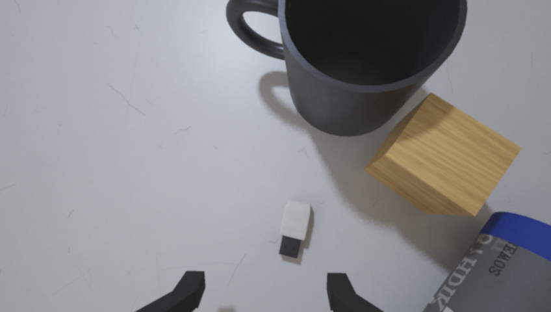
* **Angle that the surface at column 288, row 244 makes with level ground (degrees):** 0
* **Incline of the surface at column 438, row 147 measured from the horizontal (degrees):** 0
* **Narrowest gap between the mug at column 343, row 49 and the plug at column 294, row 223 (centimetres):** 4.9
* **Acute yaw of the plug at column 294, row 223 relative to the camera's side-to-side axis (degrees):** 77
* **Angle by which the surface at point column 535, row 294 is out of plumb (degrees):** 62
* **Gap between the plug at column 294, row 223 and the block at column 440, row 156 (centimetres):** 4.2
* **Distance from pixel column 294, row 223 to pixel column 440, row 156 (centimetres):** 9.2
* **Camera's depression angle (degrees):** 79
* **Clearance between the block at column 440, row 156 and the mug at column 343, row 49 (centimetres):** 0.5
